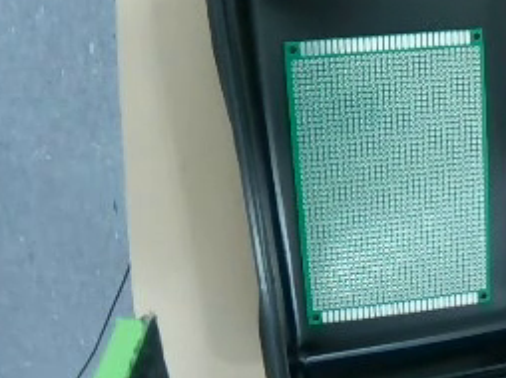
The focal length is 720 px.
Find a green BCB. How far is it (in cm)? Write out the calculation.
Pixel: (391, 178)
Opposite edges: (295, 184), (486, 171)
Apparent size = √((486 - 295)² + (184 - 171)²) = 191 px
Physical size ≈ 7.8 cm
Depth = focal length × physical size / apparent size = 720 × 7.8 / 191 = 29.4 cm
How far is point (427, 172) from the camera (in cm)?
28.9
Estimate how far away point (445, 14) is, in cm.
27.8
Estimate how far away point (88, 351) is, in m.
1.175
